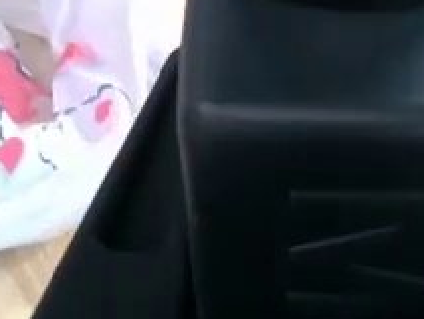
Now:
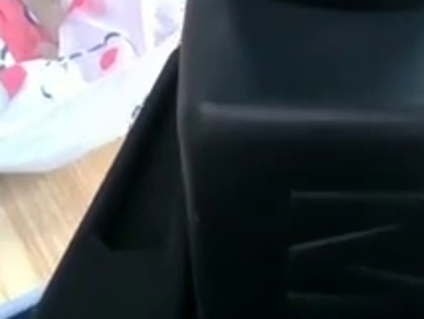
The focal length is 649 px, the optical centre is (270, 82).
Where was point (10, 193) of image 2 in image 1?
[16, 258]
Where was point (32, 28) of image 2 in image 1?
[26, 83]
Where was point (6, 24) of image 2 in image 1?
[0, 82]
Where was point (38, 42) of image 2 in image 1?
[33, 97]
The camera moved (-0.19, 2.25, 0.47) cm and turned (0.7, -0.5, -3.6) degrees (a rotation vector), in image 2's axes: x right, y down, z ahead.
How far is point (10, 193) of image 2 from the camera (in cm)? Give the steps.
Same point in image 1: (16, 258)
Lens distortion: small
Corrected for the turn = (16, 258) rotated by (-0.7, 0.5, 3.6) degrees = (11, 250)
Disparity in y = 250 − 193 = 57 px
Pixels from centre = 250 − 82 = 168 px
Depth = (focal length × move down − pixels from centre × move ahead) / disparity = (649 × 2.25 − 168 × 0.47) / 57 = (1460.25 − 78.96) / 57 = 1381.29 / 57 = 24.2 cm
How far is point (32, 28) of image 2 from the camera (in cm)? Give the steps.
Same point in image 1: (26, 83)
Lens distortion: small
Corrected for the turn = (26, 83) rotated by (-0.7, 0.5, 3.6) degrees = (33, 76)
Disparity in y = 76 − 28 = 48 px
Pixels from centre = 76 − 82 = -6 px
Depth = (focal length × move down − pixels from centre × move ahead) / disparity = (649 × 2.25 − (-6) × 0.47) / 48 = (1460.25 − (-2.82)) / 48 = 1463.07 / 48 = 30.5 cm
